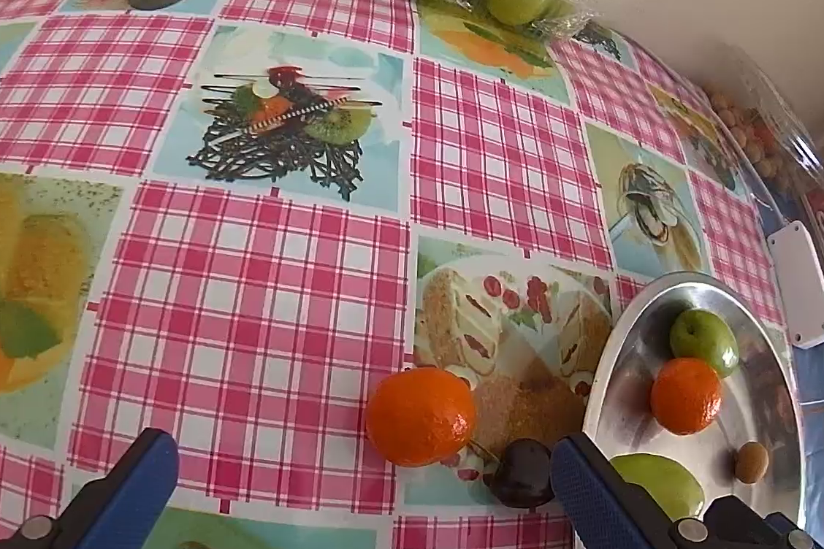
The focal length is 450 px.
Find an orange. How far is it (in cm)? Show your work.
Location: (419, 414)
Edges: (366, 433), (472, 400)
Span in pixels = √((472 − 366)² + (433 − 400)²) = 111 px
Physical span ≈ 3.7 cm
Depth = focal length × physical span ÷ span in pixels = 450 × 3.7 ÷ 111 = 15.0 cm
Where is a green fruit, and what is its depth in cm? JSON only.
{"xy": [667, 480], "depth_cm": 15.0}
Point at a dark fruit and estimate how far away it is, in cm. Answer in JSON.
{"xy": [521, 483], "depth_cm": 15.2}
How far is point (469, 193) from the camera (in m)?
0.220
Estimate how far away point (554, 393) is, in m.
0.190
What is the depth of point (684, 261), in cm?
25.1
